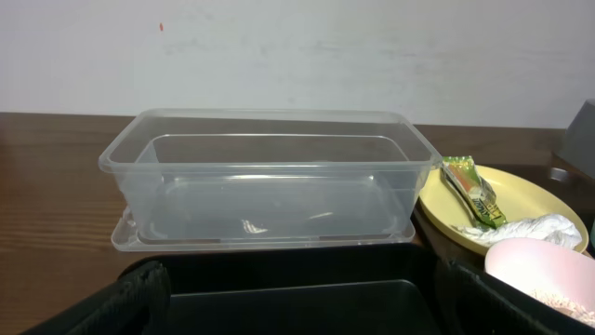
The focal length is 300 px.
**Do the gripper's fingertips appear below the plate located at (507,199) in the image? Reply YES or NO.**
YES

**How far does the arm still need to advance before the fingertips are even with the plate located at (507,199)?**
27.5 cm

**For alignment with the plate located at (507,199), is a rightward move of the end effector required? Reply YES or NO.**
YES

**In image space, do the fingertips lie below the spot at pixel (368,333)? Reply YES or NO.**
NO

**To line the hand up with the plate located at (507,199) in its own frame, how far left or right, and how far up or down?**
right by 28.0 cm, down by 14.4 cm

